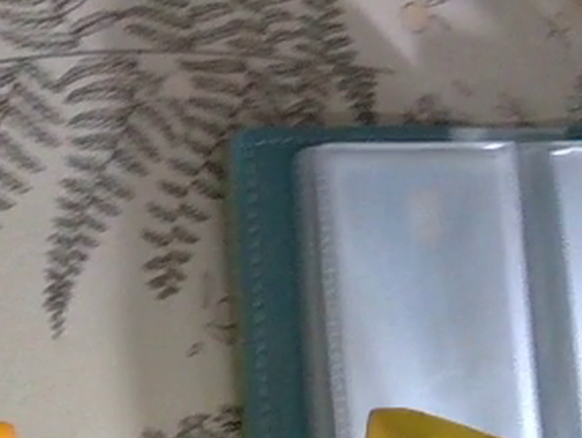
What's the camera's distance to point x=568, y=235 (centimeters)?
20.4 centimeters

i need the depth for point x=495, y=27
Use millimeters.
210 millimeters

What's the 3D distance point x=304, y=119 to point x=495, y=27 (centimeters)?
6.6 centimeters

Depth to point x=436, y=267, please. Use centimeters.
17.7 centimeters

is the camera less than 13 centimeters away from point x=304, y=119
nope

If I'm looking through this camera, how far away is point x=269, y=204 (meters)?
0.161 meters

